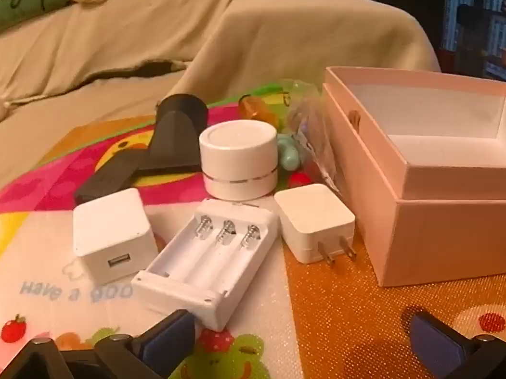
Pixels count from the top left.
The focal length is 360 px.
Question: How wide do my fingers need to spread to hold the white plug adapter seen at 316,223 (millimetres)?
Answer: around 39 millimetres

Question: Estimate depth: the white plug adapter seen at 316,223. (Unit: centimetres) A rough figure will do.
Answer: around 18 centimetres

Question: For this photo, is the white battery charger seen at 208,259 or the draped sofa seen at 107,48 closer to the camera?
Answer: the white battery charger

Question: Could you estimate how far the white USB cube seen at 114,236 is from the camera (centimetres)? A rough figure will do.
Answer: around 17 centimetres

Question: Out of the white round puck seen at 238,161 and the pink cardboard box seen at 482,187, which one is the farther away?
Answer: the white round puck

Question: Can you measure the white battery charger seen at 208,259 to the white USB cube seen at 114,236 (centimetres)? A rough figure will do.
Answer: around 5 centimetres

